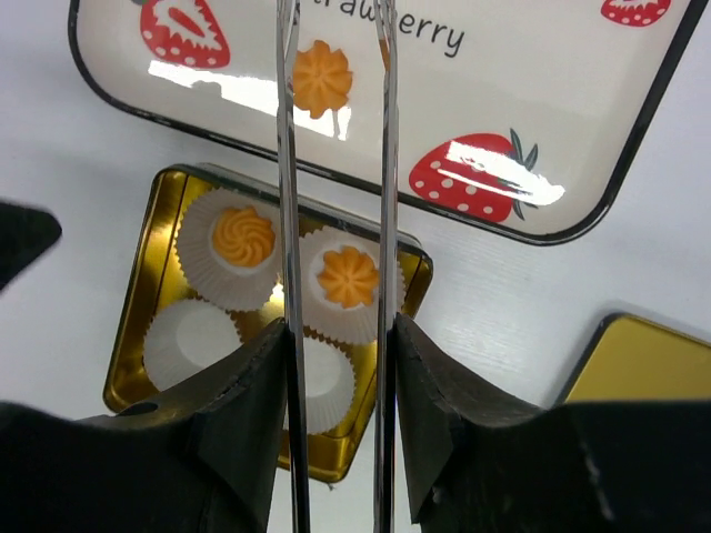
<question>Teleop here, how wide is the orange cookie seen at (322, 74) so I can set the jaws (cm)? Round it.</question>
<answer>About 4 cm.</answer>
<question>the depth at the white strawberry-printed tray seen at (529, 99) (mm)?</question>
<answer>About 277 mm.</answer>
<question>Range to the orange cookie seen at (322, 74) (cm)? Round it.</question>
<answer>About 28 cm.</answer>
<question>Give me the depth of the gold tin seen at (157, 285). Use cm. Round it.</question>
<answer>About 28 cm.</answer>
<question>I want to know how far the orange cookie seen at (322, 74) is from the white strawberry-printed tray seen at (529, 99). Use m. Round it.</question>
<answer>About 0.13 m.</answer>
